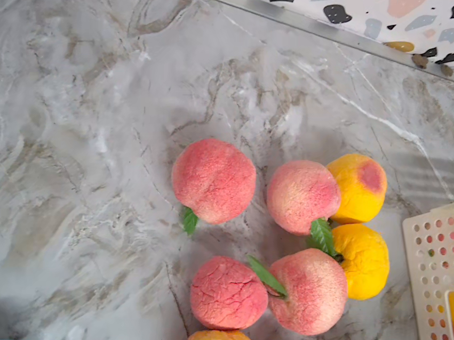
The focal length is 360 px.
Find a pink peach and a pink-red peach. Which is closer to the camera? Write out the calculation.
Pink peach: at (302, 197), depth ~ 33.3 cm
Pink-red peach: at (213, 170), depth ~ 30.1 cm
Comparison: 30.1 < 33.3
Closer: pink-red peach
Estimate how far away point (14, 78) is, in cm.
31.2
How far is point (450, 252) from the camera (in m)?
0.396
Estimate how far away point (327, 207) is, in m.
0.338
